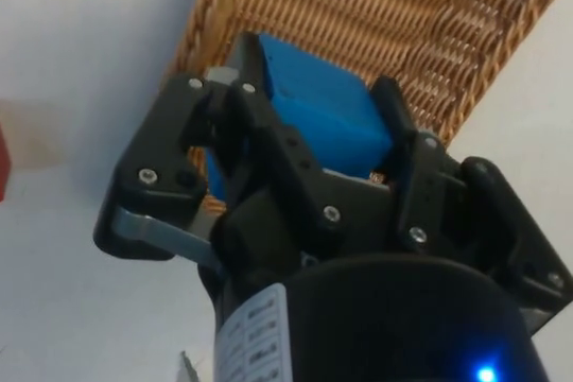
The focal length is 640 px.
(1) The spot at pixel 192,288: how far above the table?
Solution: approx. 0.0 cm
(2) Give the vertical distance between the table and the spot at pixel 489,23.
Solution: approx. 4.6 cm
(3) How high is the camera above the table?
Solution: approx. 38.6 cm
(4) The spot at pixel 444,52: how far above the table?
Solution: approx. 3.2 cm
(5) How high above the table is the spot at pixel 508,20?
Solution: approx. 5.4 cm
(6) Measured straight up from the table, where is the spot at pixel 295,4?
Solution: approx. 1.5 cm
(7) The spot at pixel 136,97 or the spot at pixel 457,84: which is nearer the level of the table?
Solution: the spot at pixel 136,97
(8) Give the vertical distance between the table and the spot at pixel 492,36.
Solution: approx. 5.3 cm
